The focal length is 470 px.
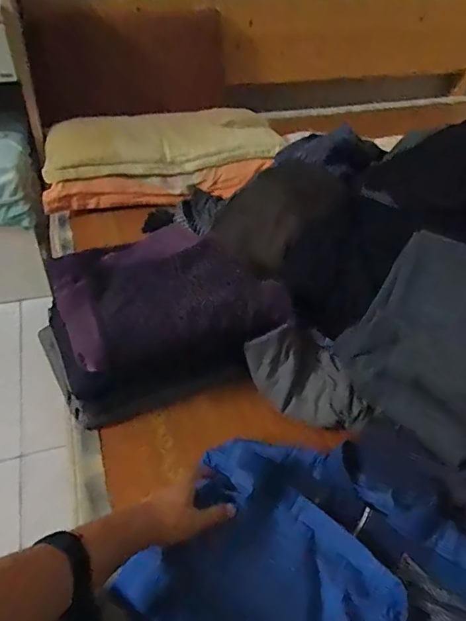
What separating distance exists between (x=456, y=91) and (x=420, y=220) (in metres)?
1.595

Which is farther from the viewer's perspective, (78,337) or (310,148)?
(310,148)

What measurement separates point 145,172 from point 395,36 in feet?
4.315

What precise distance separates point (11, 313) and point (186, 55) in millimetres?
1047

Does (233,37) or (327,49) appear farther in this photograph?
(327,49)

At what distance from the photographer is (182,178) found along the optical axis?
136.3 centimetres

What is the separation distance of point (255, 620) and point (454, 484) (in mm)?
329

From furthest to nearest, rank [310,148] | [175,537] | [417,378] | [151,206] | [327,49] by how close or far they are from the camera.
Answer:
1. [327,49]
2. [151,206]
3. [310,148]
4. [417,378]
5. [175,537]

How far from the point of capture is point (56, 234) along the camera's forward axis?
4.088ft

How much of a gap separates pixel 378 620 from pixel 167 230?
2.205 ft

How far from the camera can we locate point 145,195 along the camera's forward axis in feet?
4.380

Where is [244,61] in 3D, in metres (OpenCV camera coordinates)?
(0.043, -0.925, 1.760)

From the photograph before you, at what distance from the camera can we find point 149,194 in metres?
1.338

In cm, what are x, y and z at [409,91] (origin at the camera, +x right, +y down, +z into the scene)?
(78.9, -97.8, 211.3)

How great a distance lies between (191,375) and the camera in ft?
2.753

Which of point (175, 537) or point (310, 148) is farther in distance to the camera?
point (310, 148)

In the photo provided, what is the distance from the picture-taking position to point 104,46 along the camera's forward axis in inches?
61.00

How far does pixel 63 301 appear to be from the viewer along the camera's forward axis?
784 millimetres

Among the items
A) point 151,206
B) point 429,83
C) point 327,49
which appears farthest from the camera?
point 429,83

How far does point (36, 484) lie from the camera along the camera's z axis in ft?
3.593

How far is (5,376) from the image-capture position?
4.871ft

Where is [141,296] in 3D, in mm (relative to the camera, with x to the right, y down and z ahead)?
(-150, -22, 777)

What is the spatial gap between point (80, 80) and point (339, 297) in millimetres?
1225
